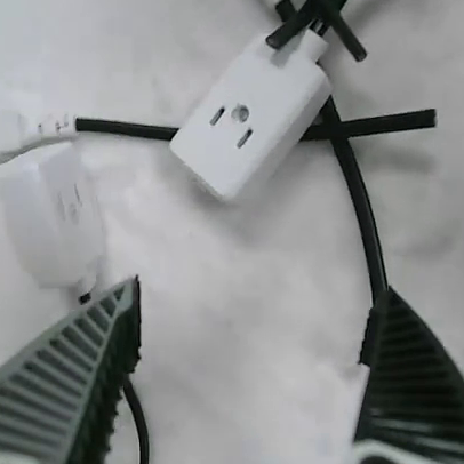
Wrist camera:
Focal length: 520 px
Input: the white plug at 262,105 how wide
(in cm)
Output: Probably around 2.9 cm.
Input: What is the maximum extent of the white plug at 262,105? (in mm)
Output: I'd put the white plug at 262,105 at 52 mm.
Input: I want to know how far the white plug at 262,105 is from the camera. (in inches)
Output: Roughly 5.8 in.
